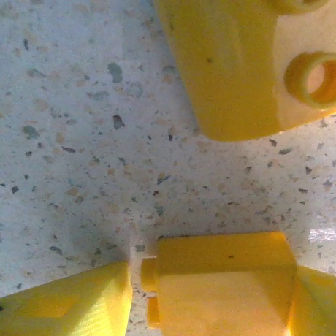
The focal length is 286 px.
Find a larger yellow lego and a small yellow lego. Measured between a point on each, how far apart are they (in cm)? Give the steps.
Larger yellow lego: at (299, 66), depth ≈ 4.8 cm
Small yellow lego: at (222, 288), depth ≈ 7.8 cm
Gap across the image ≈ 5.1 cm
Depth gap = 7.8 − 4.8 = 3.0 cm
Distance = √(gap across the image² + depth gap²) = √(5.1² + 3.0²) = 5.9 cm
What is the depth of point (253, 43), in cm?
4.8
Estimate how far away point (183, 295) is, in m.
0.079
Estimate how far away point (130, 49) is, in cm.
6.5
